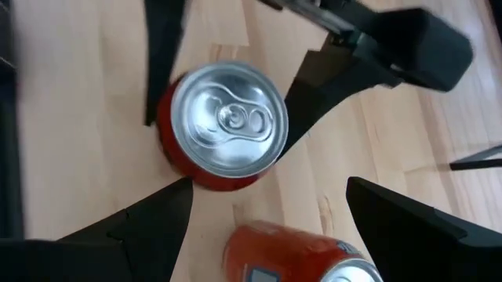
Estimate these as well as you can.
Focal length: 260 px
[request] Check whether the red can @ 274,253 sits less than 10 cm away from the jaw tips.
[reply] yes
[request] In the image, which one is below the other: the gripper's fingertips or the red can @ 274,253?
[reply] the red can @ 274,253
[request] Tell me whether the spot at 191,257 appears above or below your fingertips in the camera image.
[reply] below
